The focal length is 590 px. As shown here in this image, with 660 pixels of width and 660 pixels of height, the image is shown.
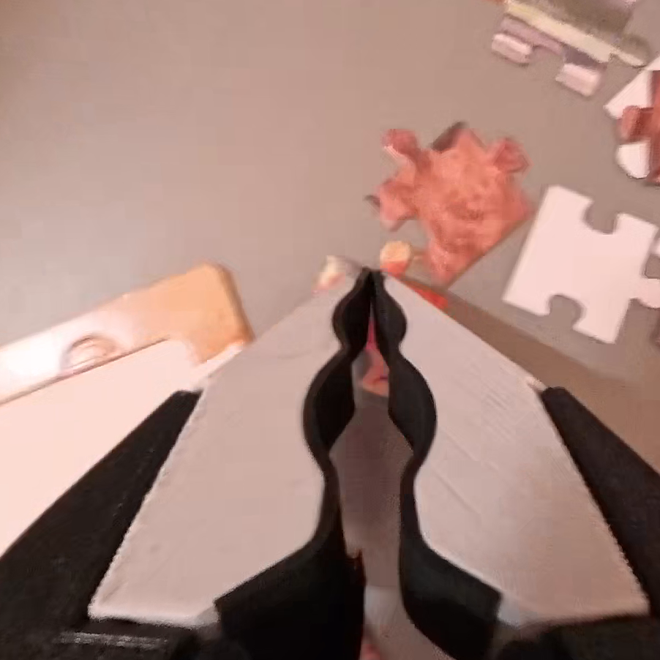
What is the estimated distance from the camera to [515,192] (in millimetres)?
155

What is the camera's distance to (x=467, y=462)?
81 mm

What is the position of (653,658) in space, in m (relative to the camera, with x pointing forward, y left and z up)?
(0.057, -0.033, -0.033)

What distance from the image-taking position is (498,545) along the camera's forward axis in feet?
0.227

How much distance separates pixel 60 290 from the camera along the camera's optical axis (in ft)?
0.528

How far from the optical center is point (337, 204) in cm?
15.8

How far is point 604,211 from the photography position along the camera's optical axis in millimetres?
154

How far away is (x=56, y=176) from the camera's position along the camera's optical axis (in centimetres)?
16.2

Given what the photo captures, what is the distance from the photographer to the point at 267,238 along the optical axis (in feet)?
0.521

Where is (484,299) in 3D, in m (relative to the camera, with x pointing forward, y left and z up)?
(0.155, -0.042, 0.008)

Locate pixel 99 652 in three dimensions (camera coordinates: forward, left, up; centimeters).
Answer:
(6.2, 2.3, -3.3)

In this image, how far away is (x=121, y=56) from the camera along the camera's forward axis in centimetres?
16.2
